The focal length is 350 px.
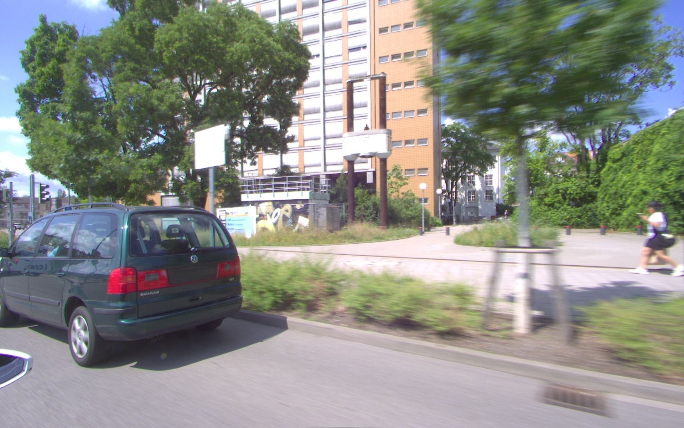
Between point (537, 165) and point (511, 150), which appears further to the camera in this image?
point (537, 165)

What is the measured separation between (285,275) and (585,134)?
439 centimetres

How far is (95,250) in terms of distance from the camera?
3.77m

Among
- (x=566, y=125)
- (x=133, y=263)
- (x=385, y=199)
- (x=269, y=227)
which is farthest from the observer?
(x=385, y=199)

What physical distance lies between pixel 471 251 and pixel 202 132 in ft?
32.1

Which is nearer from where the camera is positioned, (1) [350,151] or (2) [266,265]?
(2) [266,265]

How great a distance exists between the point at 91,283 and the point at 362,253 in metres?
10.1

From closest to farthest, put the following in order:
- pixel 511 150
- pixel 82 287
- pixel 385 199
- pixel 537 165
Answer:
1. pixel 82 287
2. pixel 511 150
3. pixel 385 199
4. pixel 537 165

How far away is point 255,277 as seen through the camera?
14.8 ft

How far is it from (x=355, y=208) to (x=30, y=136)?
23.7 metres

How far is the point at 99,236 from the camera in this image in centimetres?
386

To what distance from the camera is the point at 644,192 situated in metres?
19.1

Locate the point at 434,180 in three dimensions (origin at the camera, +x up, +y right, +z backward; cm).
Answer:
(499, 1198, -4535)

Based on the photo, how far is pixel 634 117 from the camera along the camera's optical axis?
3.52 m

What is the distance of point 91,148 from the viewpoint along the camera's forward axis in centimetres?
1109

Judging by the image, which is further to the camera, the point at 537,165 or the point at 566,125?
the point at 537,165

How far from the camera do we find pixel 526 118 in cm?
392

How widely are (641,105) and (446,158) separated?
70.2 meters

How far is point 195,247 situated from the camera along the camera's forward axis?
4.63 m

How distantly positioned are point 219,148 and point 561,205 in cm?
3261

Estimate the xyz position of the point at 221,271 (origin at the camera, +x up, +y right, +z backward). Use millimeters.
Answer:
(-561, -1396, -4017)

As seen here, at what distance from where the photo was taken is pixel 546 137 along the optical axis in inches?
162

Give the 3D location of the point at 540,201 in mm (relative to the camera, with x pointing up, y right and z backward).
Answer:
(1754, 18686, -32960)
